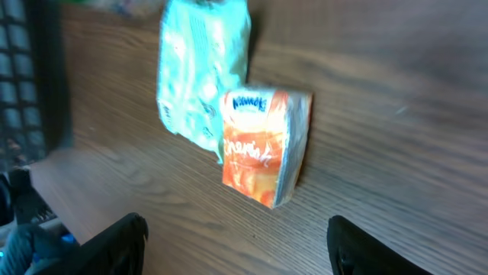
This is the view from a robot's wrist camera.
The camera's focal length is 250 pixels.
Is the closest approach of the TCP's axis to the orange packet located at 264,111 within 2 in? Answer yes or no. yes
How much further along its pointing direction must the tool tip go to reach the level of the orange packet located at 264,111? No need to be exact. roughly 7 cm
